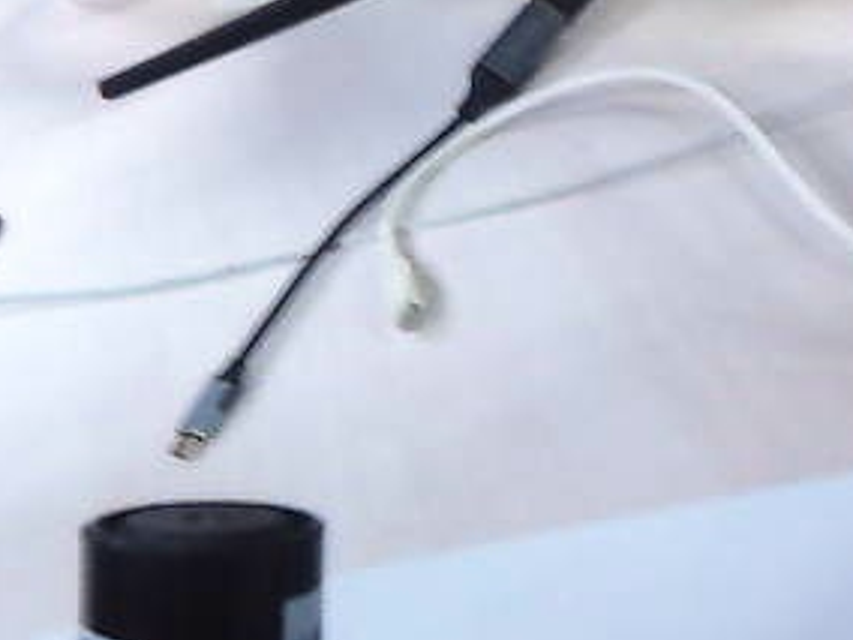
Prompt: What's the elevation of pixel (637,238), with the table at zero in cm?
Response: around 0.0 centimeters

